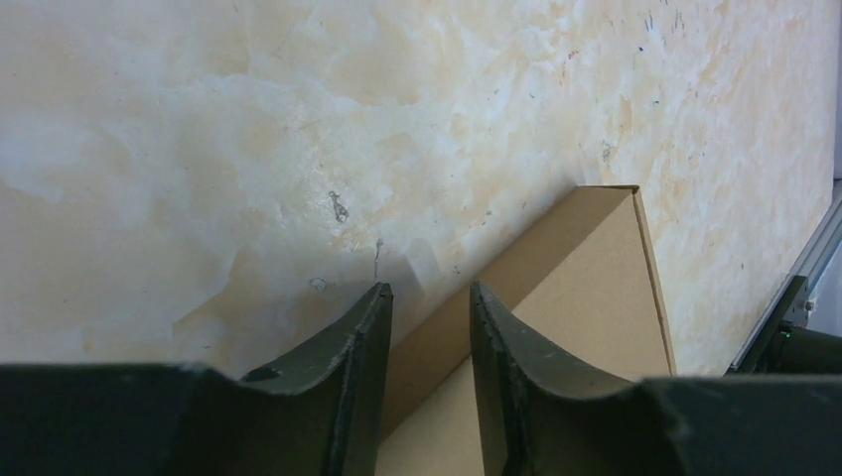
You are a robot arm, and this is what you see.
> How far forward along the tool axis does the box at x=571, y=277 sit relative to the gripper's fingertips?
1.6 cm
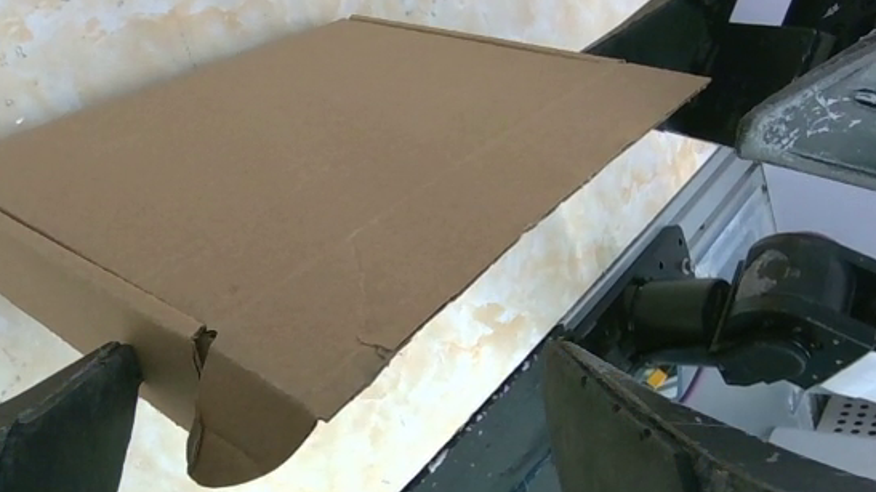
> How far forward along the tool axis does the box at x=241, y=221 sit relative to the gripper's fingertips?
3.2 cm
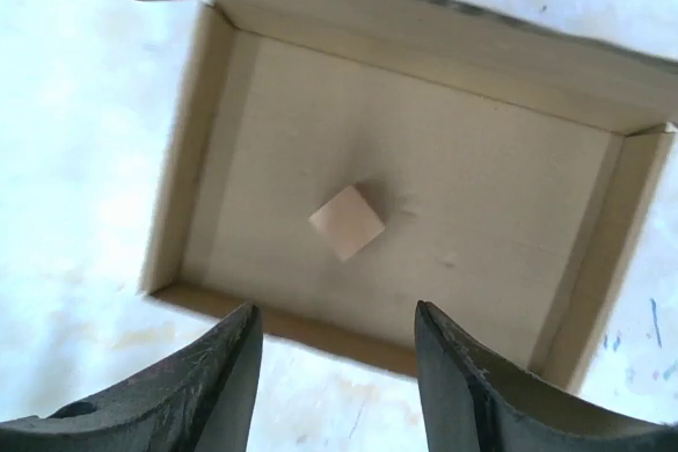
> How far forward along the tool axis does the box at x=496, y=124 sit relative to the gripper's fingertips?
11.4 cm
